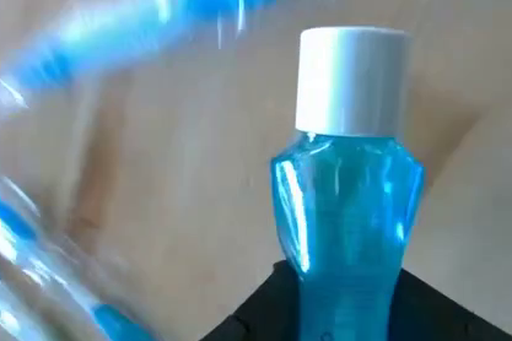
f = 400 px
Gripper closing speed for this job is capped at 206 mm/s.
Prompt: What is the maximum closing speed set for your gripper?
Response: 206 mm/s

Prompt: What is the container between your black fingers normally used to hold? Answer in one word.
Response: Liquid

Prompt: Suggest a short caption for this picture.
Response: Small bottle in a gripper

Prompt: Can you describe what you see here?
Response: A translucent blue bottle with a white cap is between black gripper fingers, above a tan surface with blurry blue and clear items on the left.

Prompt: is the white cap at (352, 84) thinner than 0.99 centimetres across
Response: No

